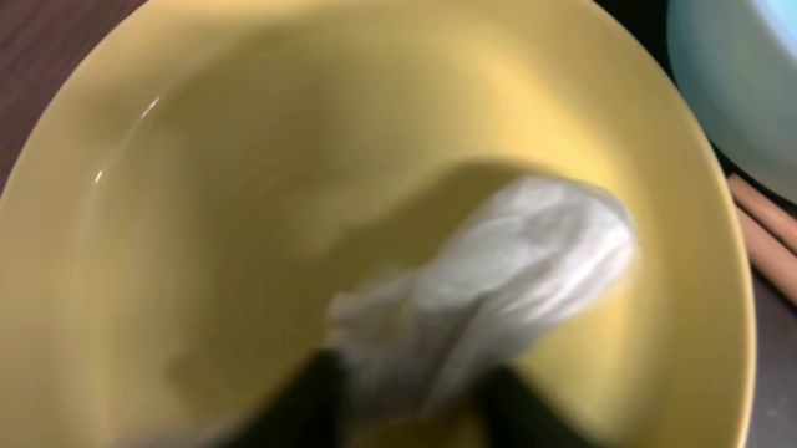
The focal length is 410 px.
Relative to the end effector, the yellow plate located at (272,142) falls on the left.
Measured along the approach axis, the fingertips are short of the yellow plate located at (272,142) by 0.044 metres.
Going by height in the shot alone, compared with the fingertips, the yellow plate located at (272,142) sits higher.
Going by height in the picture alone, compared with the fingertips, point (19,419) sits lower.
